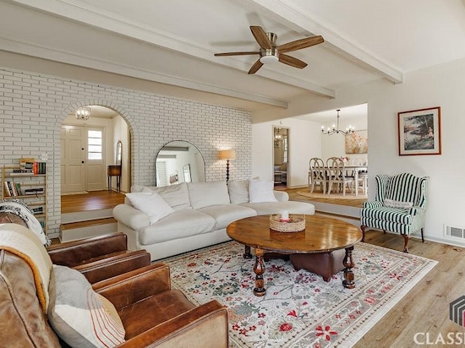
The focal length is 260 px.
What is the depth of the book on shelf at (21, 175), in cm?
381.1
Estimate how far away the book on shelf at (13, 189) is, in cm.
365.4
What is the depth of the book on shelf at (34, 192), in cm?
392.7
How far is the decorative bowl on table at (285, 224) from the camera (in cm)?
264.8
